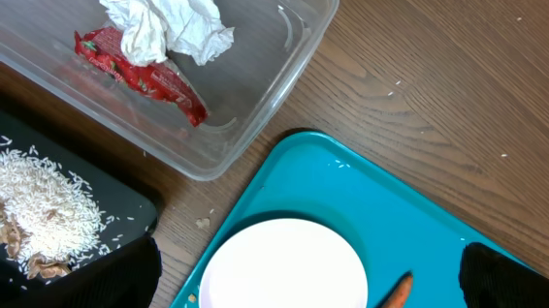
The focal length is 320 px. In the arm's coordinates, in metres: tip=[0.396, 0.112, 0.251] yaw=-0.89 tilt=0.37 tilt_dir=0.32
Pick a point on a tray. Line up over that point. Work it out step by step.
Tray: pixel (317, 184)
Going straight down, the gripper lands at: (280, 148)
Gap right in the image: about 0.042 m
Gap up in the image: about -0.043 m
Image right, in the arm's axes = (cos(yaw), sin(yaw)) = (cos(-0.89), sin(-0.89)) = (0.629, -0.777)
Image up, in the arm's axes = (-sin(yaw), cos(yaw)) = (0.777, 0.629)
Move = gap right * image right + gap up * image up = 0.042 * (0.629, -0.777) + (-0.043) * (0.777, 0.629) = (-0.007, -0.060) m
Target = tip + move = (0.396, 0.112) + (-0.007, -0.060) = (0.389, 0.052) m
Distance to move = sqrt((-0.007)^2 + (-0.060)^2) = 0.060 m
Lined up before the move (within 0.02 m)? 0.060 >= 0.02, so no
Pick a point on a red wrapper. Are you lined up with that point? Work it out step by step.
Red wrapper: pixel (151, 79)
Going straight down, the gripper lands at: (280, 148)
Gap right in the image: about -0.119 m
Gap up in the image: about 0.069 m
Image right, in the arm's axes = (cos(yaw), sin(yaw)) = (cos(-0.89), sin(-0.89)) = (0.629, -0.777)
Image up, in the arm's axes = (-sin(yaw), cos(yaw)) = (0.777, 0.629)
Move = gap right * image right + gap up * image up = -0.119 * (0.629, -0.777) + 0.069 * (0.777, 0.629) = (-0.021, 0.136) m
Target = tip + move = (0.396, 0.112) + (-0.021, 0.136) = (0.375, 0.248) m
Distance to move = sqrt((-0.021)^2 + 0.136^2) = 0.138 m
Lined up (within 0.02 m)? 0.138 >= 0.02, so no
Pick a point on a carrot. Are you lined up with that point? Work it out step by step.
Carrot: pixel (400, 298)
Going straight down, the gripper lands at: (280, 148)
Gap right in the image: about 0.141 m
Gap up in the image: about -0.182 m
Image right, in the arm's axes = (cos(yaw), sin(yaw)) = (cos(-0.89), sin(-0.89)) = (0.629, -0.777)
Image up, in the arm's axes = (-sin(yaw), cos(yaw)) = (0.777, 0.629)
Move = gap right * image right + gap up * image up = 0.141 * (0.629, -0.777) + (-0.182) * (0.777, 0.629) = (-0.053, -0.224) m
Target = tip + move = (0.396, 0.112) + (-0.053, -0.224) = (0.343, -0.112) m
Distance to move = sqrt((-0.053)^2 + (-0.224)^2) = 0.230 m
Lined up (within 0.02 m)? 0.230 >= 0.02, so no
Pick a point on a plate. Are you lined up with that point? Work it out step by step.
Plate: pixel (285, 269)
Going straight down, the gripper lands at: (280, 148)
Gap right in the image: about 0.005 m
Gap up in the image: about -0.140 m
Image right, in the arm's axes = (cos(yaw), sin(yaw)) = (cos(-0.89), sin(-0.89)) = (0.629, -0.777)
Image up, in the arm's axes = (-sin(yaw), cos(yaw)) = (0.777, 0.629)
Move = gap right * image right + gap up * image up = 0.005 * (0.629, -0.777) + (-0.140) * (0.777, 0.629) = (-0.106, -0.092) m
Target = tip + move = (0.396, 0.112) + (-0.106, -0.092) = (0.290, 0.020) m
Distance to move = sqrt((-0.106)^2 + (-0.092)^2) = 0.140 m
Lined up (within 0.02 m)? 0.140 >= 0.02, so no
